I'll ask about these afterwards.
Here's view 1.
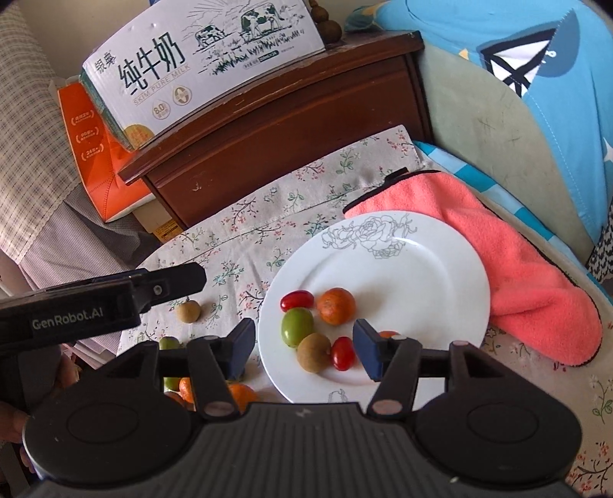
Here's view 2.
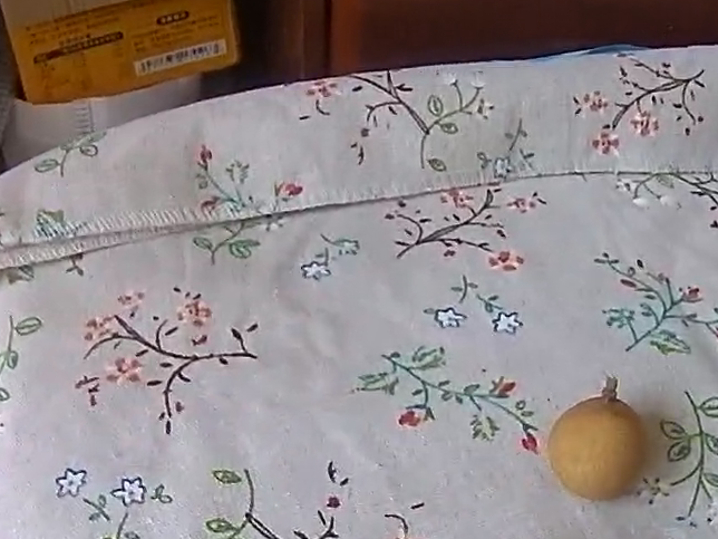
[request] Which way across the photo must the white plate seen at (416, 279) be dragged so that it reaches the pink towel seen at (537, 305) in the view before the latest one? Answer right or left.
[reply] Right.
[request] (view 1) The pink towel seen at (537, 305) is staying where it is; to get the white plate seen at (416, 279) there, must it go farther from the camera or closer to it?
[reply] Closer.
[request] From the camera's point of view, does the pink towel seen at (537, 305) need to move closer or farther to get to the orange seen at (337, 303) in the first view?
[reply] Farther.
